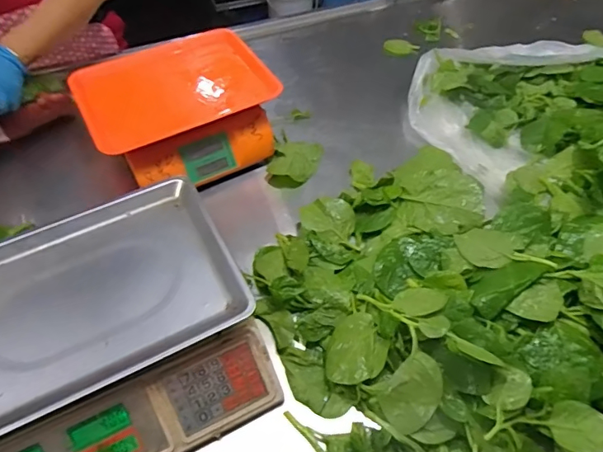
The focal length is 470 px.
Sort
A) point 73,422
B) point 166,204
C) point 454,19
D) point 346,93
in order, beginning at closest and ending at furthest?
point 73,422
point 166,204
point 346,93
point 454,19

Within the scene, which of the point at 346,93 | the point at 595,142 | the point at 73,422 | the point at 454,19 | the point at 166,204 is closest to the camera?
the point at 73,422

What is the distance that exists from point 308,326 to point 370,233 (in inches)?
6.85

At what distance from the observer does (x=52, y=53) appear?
924mm

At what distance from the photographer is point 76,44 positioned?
95.8 cm

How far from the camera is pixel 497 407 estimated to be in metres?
0.51

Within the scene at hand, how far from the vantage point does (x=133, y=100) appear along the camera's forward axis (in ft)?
2.40

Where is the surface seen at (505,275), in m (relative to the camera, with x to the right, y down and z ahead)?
(0.268, 0.065, 0.612)

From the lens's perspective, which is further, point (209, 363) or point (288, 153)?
point (288, 153)

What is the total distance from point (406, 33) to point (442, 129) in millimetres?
326

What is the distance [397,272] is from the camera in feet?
2.14

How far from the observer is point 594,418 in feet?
1.69

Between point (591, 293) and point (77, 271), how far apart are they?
641 millimetres

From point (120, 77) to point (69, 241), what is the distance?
298 mm

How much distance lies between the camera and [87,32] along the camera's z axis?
962 mm

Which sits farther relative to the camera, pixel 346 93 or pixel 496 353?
pixel 346 93

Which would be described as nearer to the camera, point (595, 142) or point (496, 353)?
point (496, 353)

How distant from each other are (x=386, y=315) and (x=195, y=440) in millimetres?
265

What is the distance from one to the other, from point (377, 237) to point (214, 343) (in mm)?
291

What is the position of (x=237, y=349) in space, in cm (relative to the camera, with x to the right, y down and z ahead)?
(-7.3, 14.2, 53.8)

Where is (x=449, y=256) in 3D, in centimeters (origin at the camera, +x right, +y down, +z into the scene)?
(20.7, 4.3, 65.2)

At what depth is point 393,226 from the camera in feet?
2.29

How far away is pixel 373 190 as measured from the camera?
0.72m
